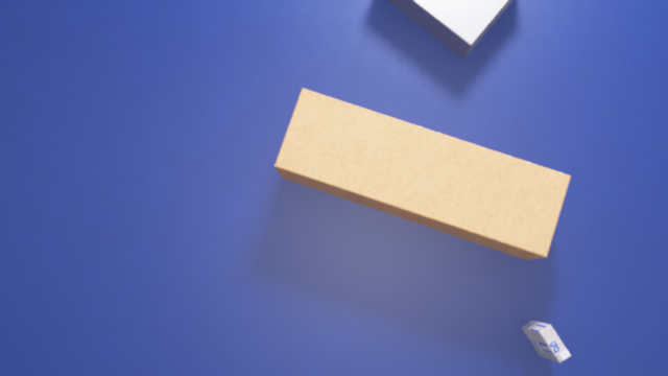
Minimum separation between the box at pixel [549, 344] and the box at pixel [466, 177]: 5.1 cm
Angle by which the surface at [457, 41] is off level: 89 degrees
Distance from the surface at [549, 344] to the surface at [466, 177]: 14.3 cm
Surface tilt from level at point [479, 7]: 0 degrees
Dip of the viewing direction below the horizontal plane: 82 degrees
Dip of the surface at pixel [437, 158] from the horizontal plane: 0 degrees
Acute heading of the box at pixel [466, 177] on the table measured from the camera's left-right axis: 19 degrees
